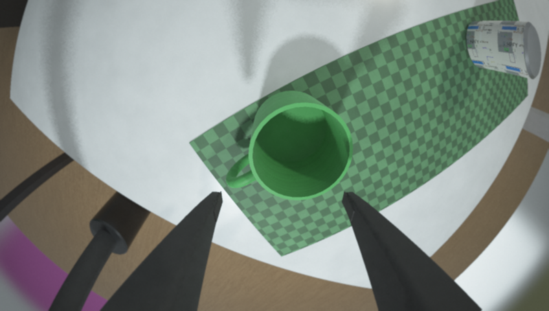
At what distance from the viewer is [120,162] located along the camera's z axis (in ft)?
0.782

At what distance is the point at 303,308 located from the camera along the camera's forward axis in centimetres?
206.5

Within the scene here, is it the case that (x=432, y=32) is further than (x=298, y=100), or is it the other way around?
(x=432, y=32)

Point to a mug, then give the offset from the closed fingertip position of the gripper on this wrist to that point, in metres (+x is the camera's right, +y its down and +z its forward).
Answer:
[295, 148], offset (0.017, -0.037, 0.092)

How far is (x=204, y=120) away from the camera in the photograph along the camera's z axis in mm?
223

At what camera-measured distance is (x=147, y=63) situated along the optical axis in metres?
0.191

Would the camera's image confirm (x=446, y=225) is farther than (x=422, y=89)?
Yes

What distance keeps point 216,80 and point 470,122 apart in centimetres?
38.6

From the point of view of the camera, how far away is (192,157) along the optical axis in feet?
0.789

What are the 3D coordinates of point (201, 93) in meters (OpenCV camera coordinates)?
(-0.079, -0.067, 0.211)

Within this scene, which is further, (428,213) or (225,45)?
(428,213)

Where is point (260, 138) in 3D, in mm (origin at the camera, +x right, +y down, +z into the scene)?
(-15, -18, 230)

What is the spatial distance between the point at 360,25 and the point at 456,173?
30.3 cm

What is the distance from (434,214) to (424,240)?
7.4 centimetres

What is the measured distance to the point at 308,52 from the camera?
19.8 cm

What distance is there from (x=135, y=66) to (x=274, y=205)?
0.811 ft

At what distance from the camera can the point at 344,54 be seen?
0.655 ft

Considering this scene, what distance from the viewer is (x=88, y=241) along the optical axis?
1.543 metres
